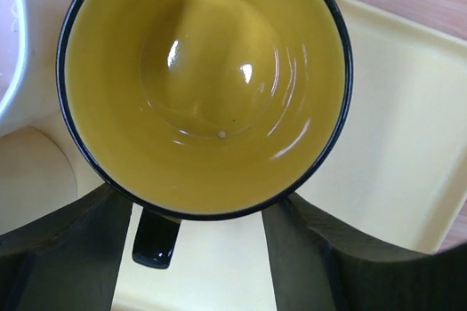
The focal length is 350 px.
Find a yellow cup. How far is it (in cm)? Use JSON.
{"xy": [205, 53], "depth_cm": 13.8}
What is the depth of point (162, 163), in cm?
11.7
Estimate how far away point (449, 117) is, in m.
0.19
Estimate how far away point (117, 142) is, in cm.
11.1
